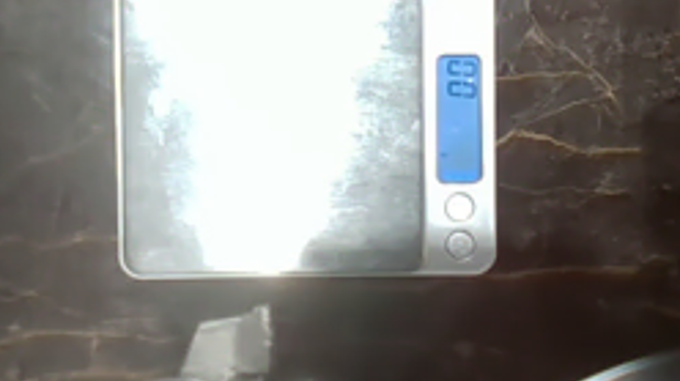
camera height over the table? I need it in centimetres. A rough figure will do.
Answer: 42 cm
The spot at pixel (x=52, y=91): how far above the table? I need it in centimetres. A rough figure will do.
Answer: 0 cm
